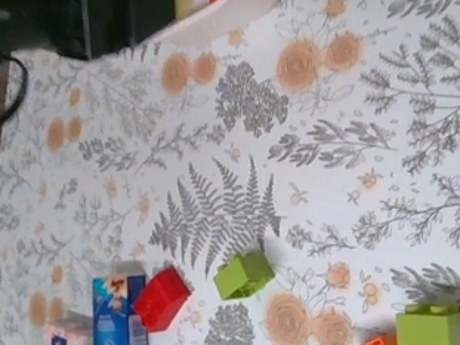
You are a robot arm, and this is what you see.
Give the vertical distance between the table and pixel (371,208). 0.000 m
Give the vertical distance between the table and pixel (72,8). 0.200 m
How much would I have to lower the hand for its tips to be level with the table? 0.285 m
